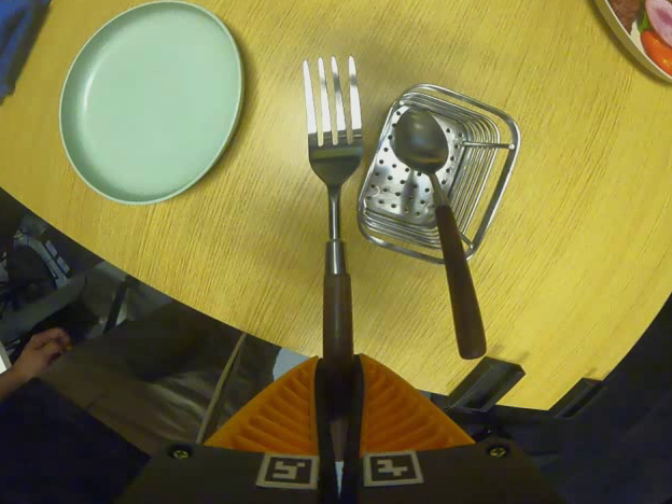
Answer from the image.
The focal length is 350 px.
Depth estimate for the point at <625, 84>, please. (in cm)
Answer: 21.7 cm
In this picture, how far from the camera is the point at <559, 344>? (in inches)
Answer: 12.3 in
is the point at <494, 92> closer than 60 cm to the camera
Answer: yes
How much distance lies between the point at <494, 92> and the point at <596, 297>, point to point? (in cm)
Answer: 25.6 cm
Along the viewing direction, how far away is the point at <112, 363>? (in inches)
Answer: 14.5 in
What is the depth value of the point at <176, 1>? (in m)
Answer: 0.206 m
